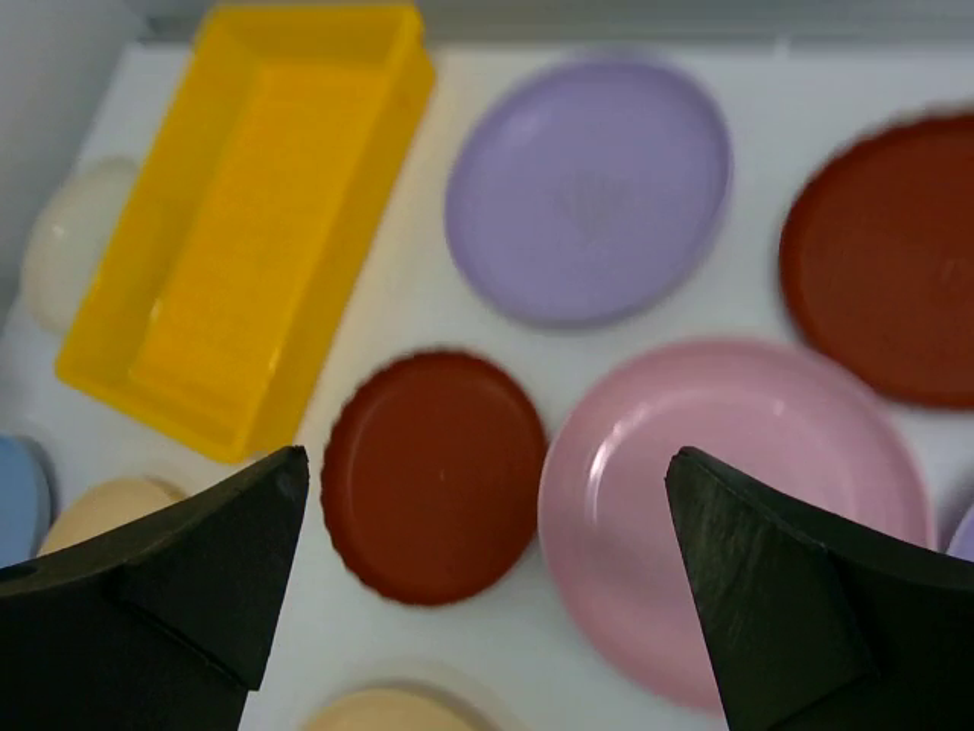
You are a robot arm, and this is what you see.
Operator: How far is it from the fingertips to the lilac plate seen at x=586, y=194?
[A] 154 mm [B] 74 mm [C] 662 mm [D] 319 mm
Robot: [D]
Operator: In the left-right direction, how far is the pink plate seen at x=772, y=410 from the fingers?
[A] left by 162 mm [B] right by 162 mm
Robot: [B]
